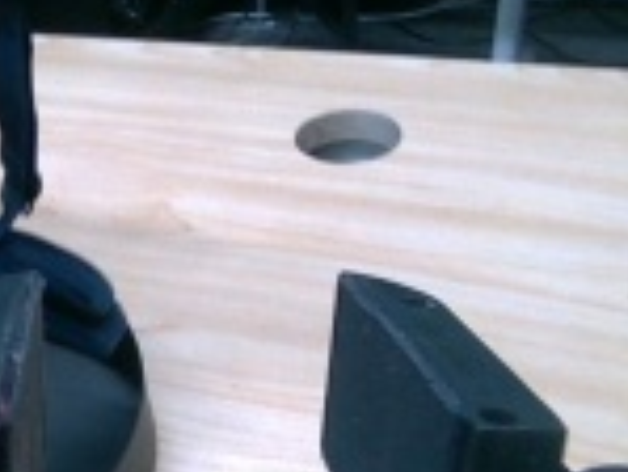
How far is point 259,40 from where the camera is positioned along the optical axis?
1.929 metres

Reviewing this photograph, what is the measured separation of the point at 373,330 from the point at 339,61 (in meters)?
0.437

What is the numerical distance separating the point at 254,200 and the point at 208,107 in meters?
0.092

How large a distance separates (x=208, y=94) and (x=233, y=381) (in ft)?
0.709

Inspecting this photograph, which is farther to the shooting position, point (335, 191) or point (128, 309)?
point (335, 191)

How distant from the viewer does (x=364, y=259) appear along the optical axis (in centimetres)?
38.0

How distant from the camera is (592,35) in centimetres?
193.5

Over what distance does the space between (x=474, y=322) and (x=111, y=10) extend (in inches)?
59.11

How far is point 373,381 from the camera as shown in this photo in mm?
95

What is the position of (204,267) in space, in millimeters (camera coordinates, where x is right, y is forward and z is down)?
(-45, 377, 13)

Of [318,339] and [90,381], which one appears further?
[318,339]

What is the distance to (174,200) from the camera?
41.8 centimetres

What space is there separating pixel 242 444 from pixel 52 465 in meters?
0.063

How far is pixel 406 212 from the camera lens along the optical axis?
15.87 inches

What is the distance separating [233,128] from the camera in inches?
18.46

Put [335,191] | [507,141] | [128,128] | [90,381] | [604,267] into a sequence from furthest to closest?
1. [128,128]
2. [507,141]
3. [335,191]
4. [604,267]
5. [90,381]

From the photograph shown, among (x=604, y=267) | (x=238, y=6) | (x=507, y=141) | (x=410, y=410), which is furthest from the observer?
(x=238, y=6)

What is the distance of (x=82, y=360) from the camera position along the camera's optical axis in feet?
1.071

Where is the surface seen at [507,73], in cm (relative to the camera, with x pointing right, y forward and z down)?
(9.3, 49.6, -8.0)

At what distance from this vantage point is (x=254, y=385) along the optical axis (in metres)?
0.323

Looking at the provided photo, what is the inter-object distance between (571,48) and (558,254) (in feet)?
5.268

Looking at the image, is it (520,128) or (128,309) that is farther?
(520,128)

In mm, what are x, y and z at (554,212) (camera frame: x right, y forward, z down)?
(94, 401, -8)
